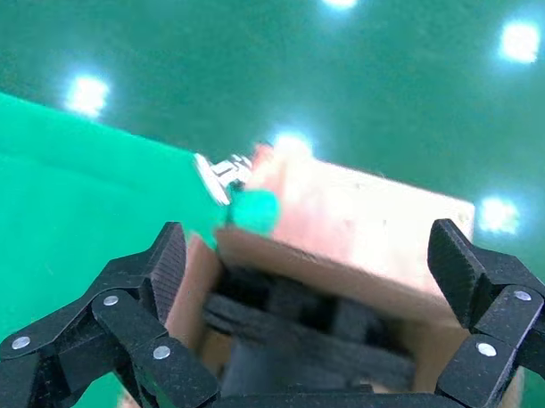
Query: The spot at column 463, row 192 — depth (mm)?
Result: 521mm
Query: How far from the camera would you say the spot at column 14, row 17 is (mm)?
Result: 528mm
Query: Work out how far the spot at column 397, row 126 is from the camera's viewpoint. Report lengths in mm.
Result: 533mm
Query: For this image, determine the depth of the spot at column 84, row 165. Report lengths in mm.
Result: 496mm
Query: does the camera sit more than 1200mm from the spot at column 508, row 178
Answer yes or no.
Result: no
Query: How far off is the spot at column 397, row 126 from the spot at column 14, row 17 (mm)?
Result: 535mm
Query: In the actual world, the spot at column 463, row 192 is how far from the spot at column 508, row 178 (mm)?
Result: 72mm
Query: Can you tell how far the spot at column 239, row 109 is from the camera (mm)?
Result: 526mm
